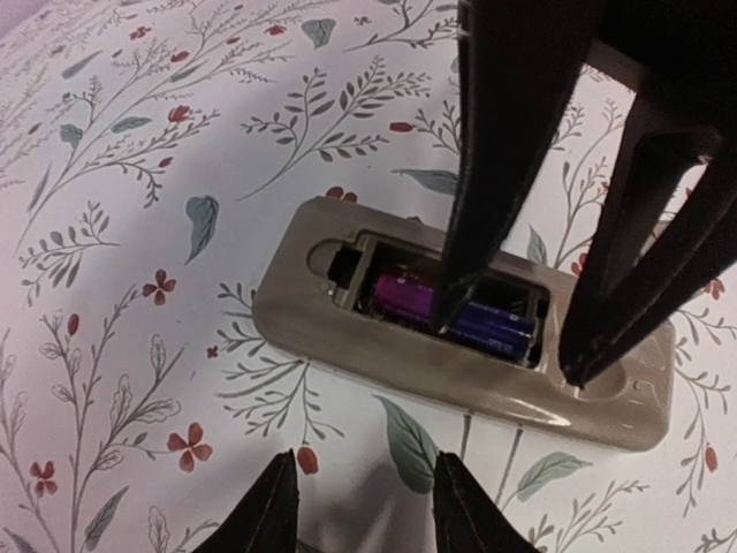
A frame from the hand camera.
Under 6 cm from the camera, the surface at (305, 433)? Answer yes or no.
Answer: No
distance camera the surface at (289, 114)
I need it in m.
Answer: 0.158 m
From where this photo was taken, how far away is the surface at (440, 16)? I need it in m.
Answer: 0.200 m
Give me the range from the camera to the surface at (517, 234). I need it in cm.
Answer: 13.5 cm
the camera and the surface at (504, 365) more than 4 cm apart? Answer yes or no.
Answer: Yes
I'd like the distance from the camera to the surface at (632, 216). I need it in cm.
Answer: 7.7 cm
